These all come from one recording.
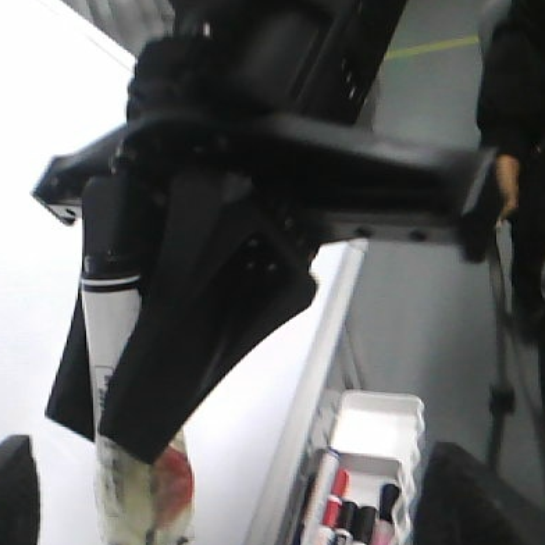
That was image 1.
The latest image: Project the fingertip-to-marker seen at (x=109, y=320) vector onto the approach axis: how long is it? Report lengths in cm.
Around 7.5 centimeters.
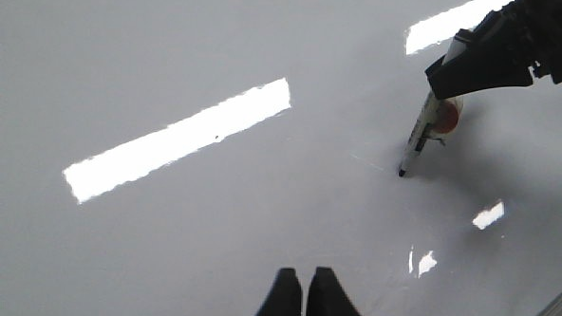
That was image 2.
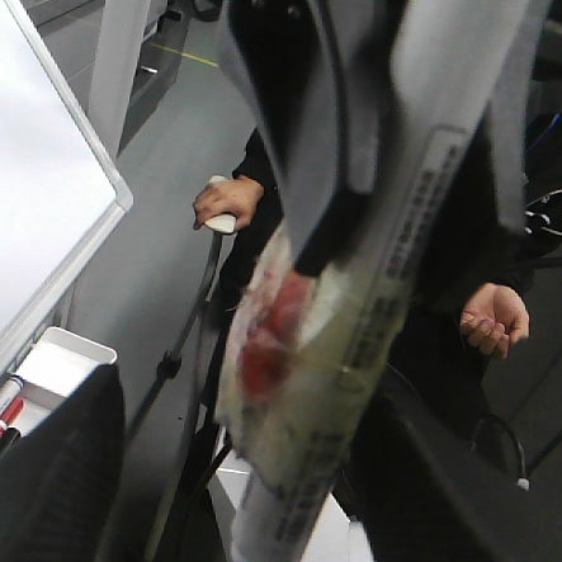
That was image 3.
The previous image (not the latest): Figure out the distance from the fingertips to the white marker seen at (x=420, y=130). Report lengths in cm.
Around 31.1 centimeters.
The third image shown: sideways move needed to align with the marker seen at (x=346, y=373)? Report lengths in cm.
1.5 centimeters right.
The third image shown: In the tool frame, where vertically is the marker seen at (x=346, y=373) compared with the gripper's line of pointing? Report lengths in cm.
2.1 centimeters up.
